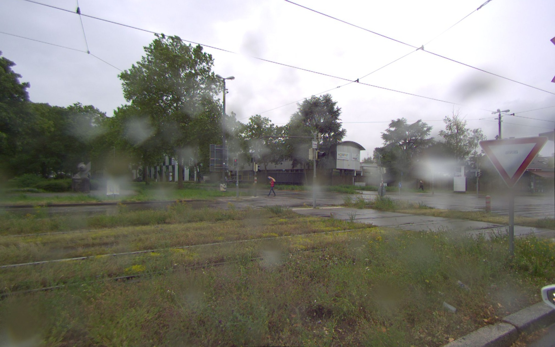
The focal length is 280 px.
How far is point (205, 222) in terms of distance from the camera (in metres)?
8.72

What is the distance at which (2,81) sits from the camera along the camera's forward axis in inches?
827

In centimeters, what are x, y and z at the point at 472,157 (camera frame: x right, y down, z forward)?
(316, -28, 466)

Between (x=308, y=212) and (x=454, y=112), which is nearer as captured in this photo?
(x=454, y=112)

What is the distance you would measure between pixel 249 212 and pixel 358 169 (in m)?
63.3

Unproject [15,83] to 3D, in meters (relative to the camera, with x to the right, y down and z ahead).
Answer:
(-20.52, -6.89, 22.08)

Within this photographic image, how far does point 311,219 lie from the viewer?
9.41 metres

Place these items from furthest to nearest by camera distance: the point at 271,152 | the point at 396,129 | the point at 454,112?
the point at 396,129 > the point at 271,152 > the point at 454,112

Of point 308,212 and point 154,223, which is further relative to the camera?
point 308,212

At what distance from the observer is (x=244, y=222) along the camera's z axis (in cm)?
886

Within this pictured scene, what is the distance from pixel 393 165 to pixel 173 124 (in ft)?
119

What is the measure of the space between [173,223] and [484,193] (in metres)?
13.7

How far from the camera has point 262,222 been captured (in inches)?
332

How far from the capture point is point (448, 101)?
4766mm

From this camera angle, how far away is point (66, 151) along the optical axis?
45785 mm

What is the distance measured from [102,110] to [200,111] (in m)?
49.4

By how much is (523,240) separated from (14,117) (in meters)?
30.9

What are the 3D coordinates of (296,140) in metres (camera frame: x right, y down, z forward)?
(3.02, -6.02, 50.62)

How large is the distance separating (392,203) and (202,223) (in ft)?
35.4

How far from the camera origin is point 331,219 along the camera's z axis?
8.98 metres

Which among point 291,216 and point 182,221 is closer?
point 182,221

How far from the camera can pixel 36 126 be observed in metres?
24.1

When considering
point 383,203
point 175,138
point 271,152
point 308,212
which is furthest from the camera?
point 271,152
